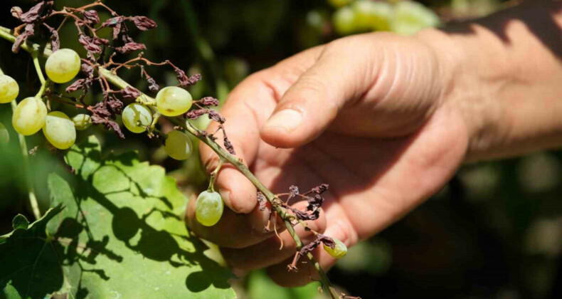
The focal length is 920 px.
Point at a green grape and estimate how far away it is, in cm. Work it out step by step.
Position in the image: (29, 116)
Endpoints: (19, 132), (40, 99)
Apparent size = √((40 − 19)² + (132 − 99)²) = 39 px
Real size ≈ 1.8 cm
Depth = focal length × real size ÷ apparent size = 920 × 1.8 ÷ 39 = 42.5 cm
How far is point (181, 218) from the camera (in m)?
0.54
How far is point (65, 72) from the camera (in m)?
0.41
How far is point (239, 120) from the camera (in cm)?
56.9
